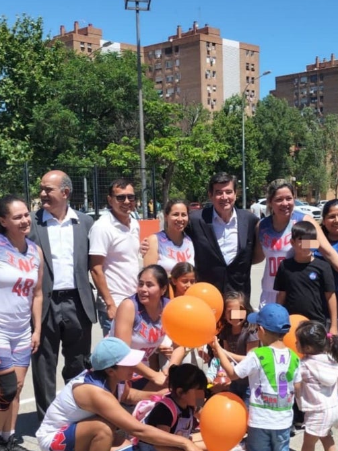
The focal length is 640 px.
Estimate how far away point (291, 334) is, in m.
4.15
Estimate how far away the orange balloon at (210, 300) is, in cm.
446.1
